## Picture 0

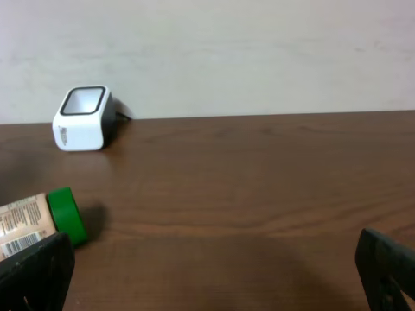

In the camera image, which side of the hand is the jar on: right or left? left
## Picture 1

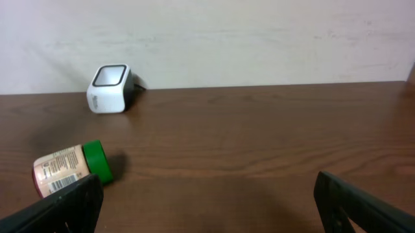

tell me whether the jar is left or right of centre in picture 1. left
